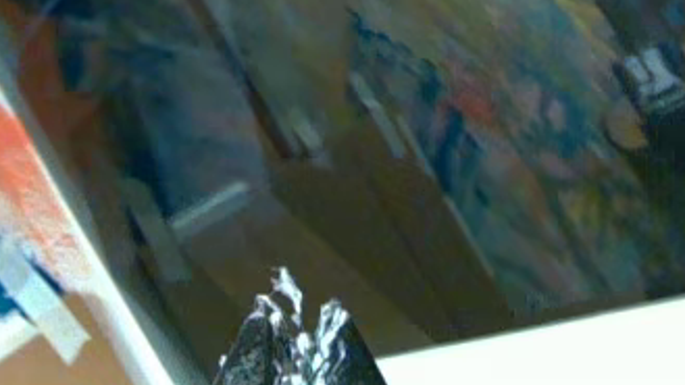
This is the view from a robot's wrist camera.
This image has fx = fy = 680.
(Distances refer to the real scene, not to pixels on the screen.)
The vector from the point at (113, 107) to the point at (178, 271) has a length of 301 millimetres.
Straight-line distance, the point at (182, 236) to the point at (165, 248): 35 millimetres.
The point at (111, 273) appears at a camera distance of 1055 millimetres.
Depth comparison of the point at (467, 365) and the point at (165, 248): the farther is the point at (165, 248).
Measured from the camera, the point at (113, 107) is 1119 millimetres away.
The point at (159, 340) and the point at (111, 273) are 129 millimetres apart.
